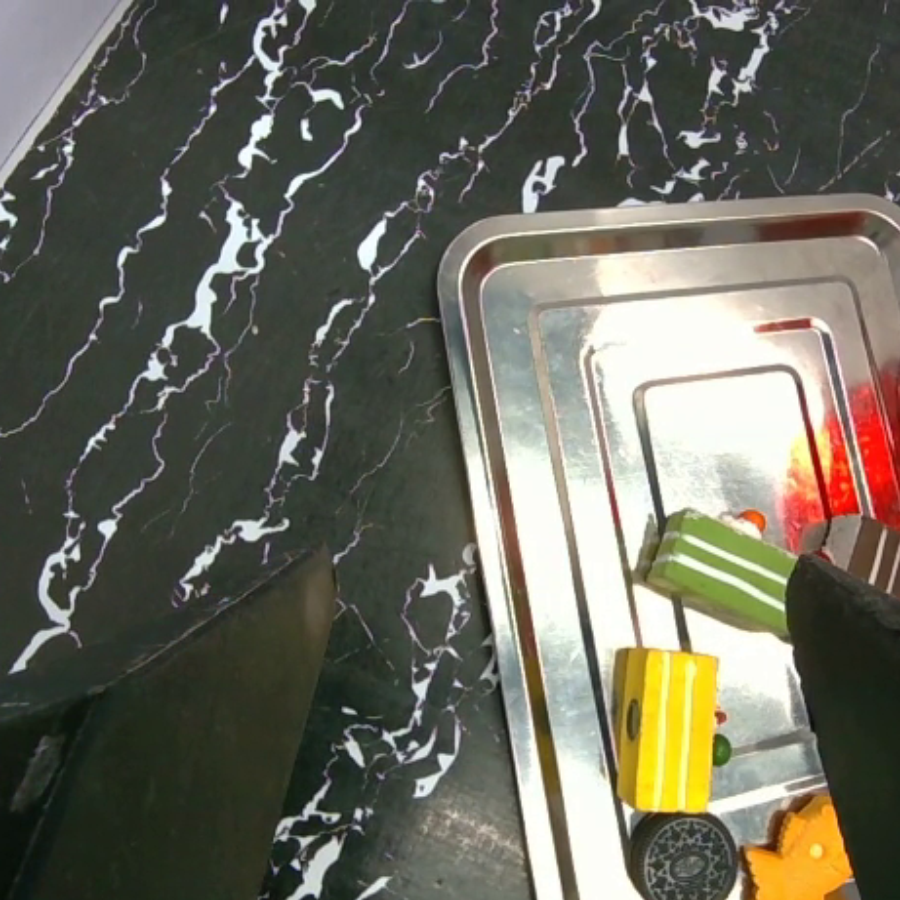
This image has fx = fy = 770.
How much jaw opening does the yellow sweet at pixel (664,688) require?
1.6in.
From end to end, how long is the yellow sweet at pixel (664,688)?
2.5in.
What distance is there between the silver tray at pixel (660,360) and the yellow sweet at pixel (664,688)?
6.1in.
